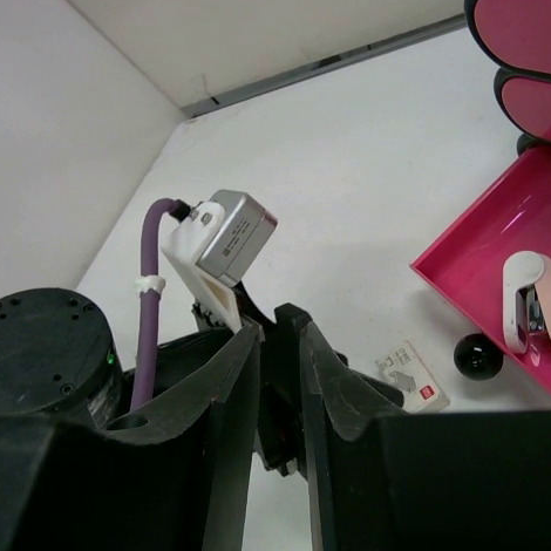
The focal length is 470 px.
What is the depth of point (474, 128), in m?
0.438
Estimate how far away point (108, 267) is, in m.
0.762
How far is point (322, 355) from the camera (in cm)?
11.3
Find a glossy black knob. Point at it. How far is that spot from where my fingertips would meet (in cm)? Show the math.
Where the fingertips would meet: at (280, 333), depth ≈ 14.9 cm
Glossy black knob: at (477, 358), depth ≈ 28.4 cm
Ahead = object depth - fingertip depth = 28.4 - 14.9 = 13.5 cm
Right of the fingertips ≈ 11.7 cm
Down from the fingertips ≈ 3.3 cm
Distance = √(ahead² + right² + down²) = √(13.5² + 11.7² + 3.3²) = 18.2 cm
